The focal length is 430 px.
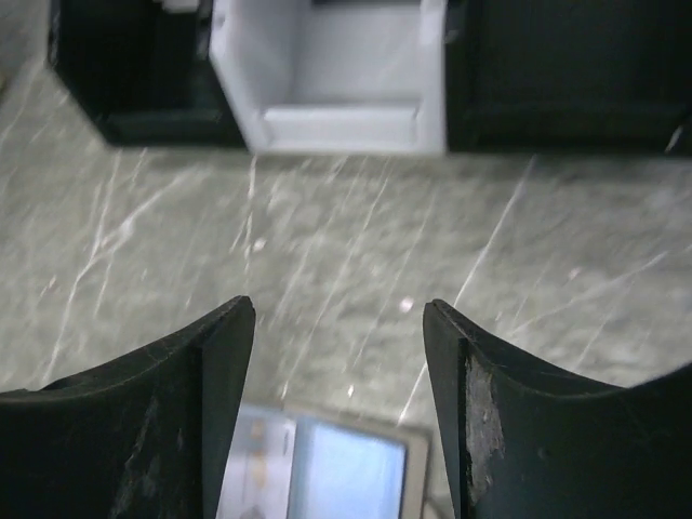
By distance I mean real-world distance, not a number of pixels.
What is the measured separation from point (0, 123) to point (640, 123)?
49.9 centimetres

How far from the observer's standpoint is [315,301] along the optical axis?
0.945ft

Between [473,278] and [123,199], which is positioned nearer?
[473,278]

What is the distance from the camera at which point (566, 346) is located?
0.788 ft

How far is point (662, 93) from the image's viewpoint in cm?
22.4

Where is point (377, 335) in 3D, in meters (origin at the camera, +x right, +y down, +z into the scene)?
(0.015, 0.051, 0.274)

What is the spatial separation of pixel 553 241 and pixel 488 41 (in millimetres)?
125

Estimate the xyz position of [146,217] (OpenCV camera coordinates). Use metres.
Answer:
(-0.164, -0.030, 0.333)

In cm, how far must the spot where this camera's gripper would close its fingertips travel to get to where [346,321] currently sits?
13.4

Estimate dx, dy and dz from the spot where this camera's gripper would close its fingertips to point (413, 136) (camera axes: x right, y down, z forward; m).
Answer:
(0.036, -0.082, 0.083)

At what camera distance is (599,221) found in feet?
0.773

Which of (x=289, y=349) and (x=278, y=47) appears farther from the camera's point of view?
(x=289, y=349)

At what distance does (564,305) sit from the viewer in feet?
0.790

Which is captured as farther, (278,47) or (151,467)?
(278,47)

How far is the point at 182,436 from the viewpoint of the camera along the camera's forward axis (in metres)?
0.089

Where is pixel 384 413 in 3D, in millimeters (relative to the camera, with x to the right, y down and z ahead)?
(19, 101, 272)

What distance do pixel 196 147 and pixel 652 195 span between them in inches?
10.95

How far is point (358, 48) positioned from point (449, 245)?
143 mm

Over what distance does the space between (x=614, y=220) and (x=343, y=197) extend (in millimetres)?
160

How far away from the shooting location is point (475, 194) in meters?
0.257

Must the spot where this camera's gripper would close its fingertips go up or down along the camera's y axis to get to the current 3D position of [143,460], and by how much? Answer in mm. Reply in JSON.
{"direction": "down", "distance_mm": 18}

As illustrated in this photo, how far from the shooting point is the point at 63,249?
14.20 inches

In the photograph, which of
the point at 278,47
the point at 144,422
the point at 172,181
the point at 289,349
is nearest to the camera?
the point at 144,422

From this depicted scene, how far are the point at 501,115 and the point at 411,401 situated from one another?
0.175 m

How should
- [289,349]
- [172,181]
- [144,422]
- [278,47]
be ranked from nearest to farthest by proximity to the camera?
[144,422] < [278,47] < [289,349] < [172,181]

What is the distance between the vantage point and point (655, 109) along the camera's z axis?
0.616 feet

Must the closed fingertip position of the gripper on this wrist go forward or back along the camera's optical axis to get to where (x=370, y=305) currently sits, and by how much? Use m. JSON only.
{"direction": "forward", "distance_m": 0.127}
